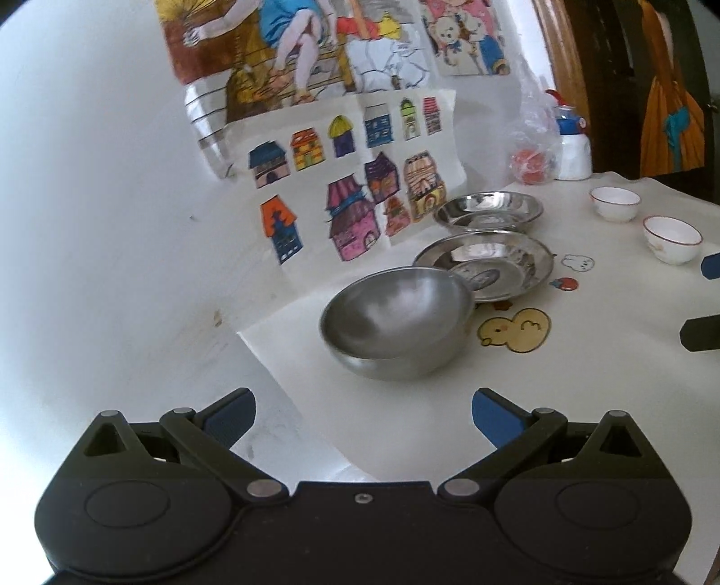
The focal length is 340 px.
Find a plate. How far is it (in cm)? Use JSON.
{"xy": [493, 210], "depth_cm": 47.1}
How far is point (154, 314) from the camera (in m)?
0.327
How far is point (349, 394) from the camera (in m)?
0.268
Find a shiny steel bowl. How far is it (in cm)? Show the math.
Pixel: (398, 323)
Edges: (320, 327), (469, 319)
Span in the image = sqrt((469 - 320)**2 + (327 - 319)**2) = 149 px
True span ~ 11.5 cm
Depth = focal length * true span / span in the image = 340 * 11.5 / 149 = 26.2 cm
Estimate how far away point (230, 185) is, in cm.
33.5
